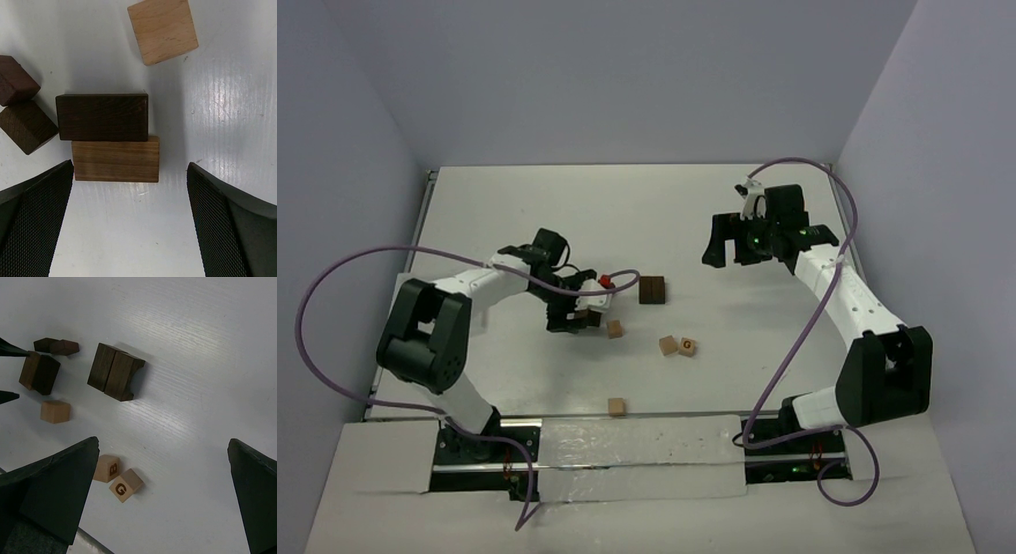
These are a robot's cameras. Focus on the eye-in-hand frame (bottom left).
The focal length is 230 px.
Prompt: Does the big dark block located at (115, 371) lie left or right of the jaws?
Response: Left.

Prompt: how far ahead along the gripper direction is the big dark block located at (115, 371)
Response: Close to 0.149 meters.

